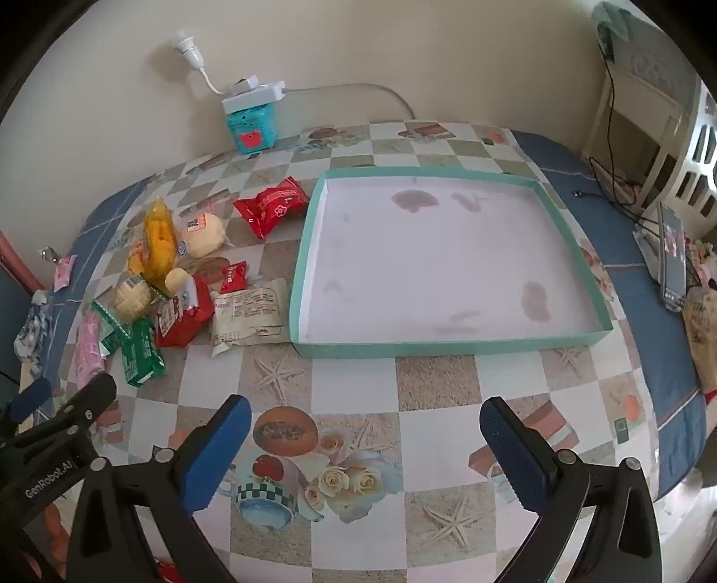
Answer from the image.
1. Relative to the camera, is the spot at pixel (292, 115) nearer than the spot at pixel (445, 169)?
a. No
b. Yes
a.
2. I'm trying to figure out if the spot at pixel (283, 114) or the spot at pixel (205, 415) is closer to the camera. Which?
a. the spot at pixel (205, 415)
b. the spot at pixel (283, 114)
a.
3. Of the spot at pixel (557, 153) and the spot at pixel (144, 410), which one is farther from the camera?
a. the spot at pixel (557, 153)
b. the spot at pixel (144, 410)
a.
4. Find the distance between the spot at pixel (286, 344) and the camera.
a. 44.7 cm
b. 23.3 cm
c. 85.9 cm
b.
